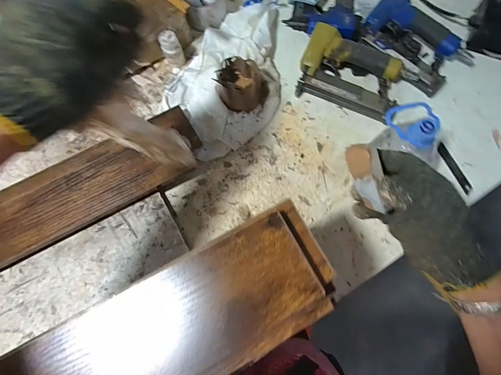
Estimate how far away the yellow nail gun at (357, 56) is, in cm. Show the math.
Edges: (305, 49), (402, 78)
Physical size ≈ 18.4 cm
Apparent size = √((402 − 305)² + (78 − 49)²) = 101 px
Focal length ≈ 290 px
Distance = focal length × physical size ÷ apparent size = 290 × 18.4 ÷ 101 = 52.8 cm
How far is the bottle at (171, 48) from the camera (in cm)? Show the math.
Edges: (163, 30), (180, 67)
Physical size ≈ 7.4 cm
Apparent size = √((180 − 163)² + (67 − 30)²) = 41 px
Distance = focal length × physical size ÷ apparent size = 290 × 7.4 ÷ 41 = 52.3 cm
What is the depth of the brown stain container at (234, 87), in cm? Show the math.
Edges: (237, 56), (237, 112)
Physical size ≈ 9.6 cm
Apparent size = 112 − 56 = 56 px
Distance = focal length × physical size ÷ apparent size = 290 × 9.6 ÷ 56 = 49.7 cm
